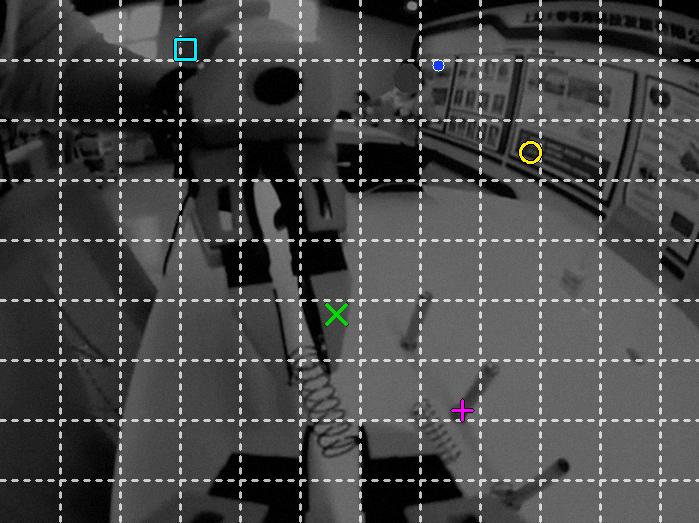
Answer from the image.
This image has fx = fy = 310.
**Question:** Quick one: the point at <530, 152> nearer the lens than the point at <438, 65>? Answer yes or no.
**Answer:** Yes.

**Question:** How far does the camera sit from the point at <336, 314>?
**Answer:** 14.0 cm.

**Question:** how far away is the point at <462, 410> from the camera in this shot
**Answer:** 20.1 cm.

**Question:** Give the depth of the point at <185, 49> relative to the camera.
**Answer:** 11.6 cm.

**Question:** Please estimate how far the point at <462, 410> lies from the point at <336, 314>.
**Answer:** 13.9 cm.

